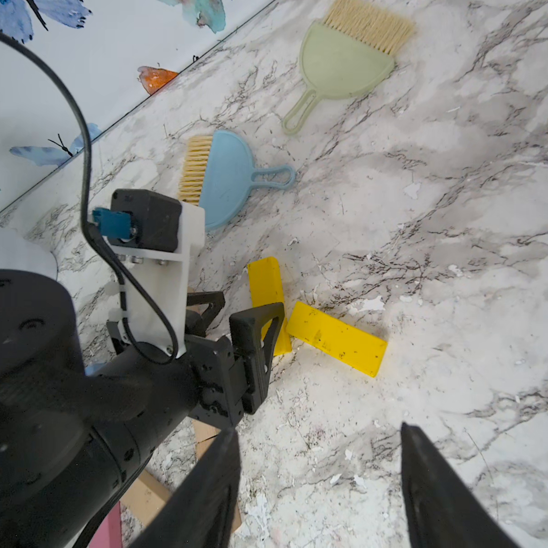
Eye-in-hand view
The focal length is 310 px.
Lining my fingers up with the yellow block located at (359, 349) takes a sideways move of 3.9 centimetres to the right.
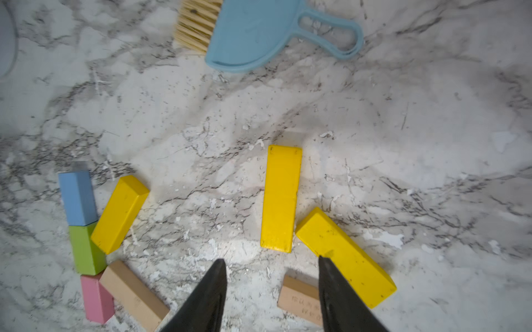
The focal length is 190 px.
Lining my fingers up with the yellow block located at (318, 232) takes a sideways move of 4.4 centimetres to the right.
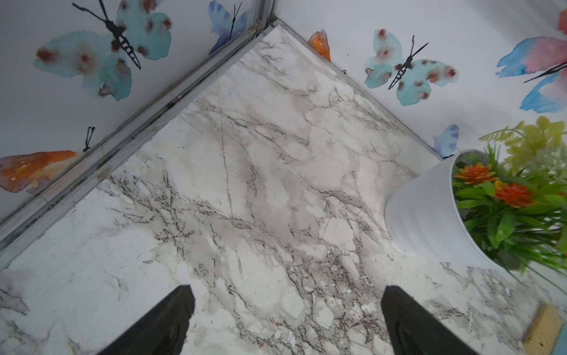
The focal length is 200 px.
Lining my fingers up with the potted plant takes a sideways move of 20.1 centimetres to the right.
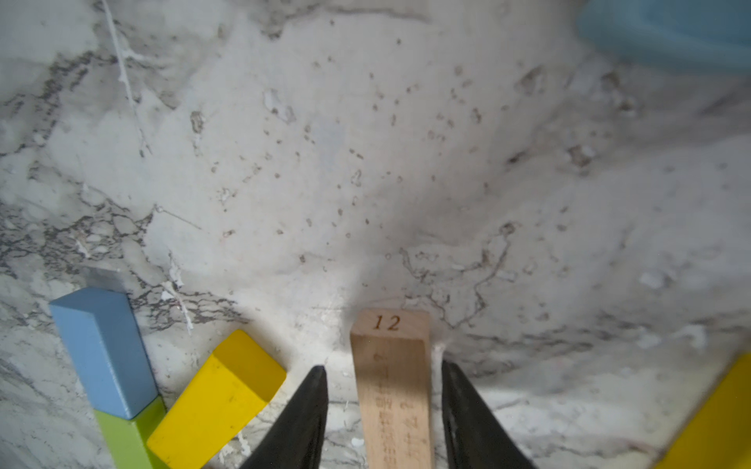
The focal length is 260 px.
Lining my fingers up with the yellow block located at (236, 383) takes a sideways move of 5.7 centimetres to the left.
